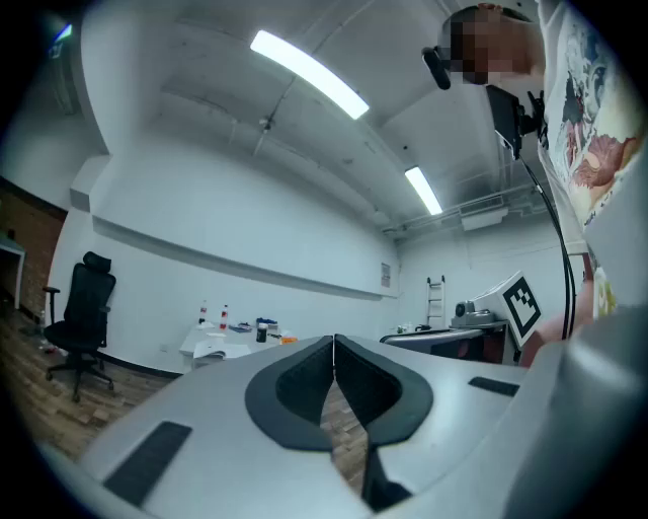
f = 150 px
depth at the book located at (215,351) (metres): 0.67
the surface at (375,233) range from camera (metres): 3.63
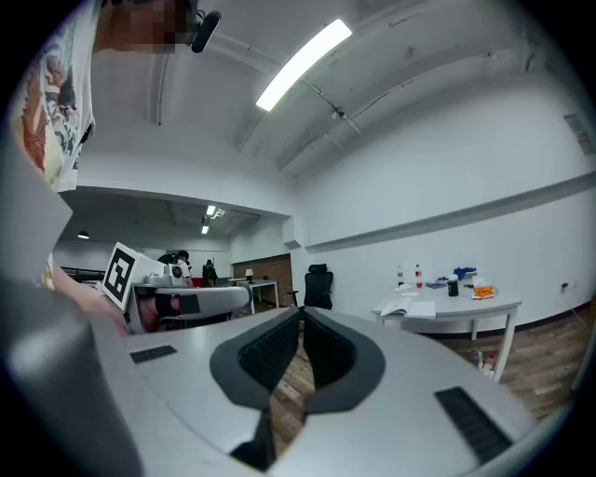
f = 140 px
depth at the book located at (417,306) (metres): 0.76
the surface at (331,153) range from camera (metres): 2.40
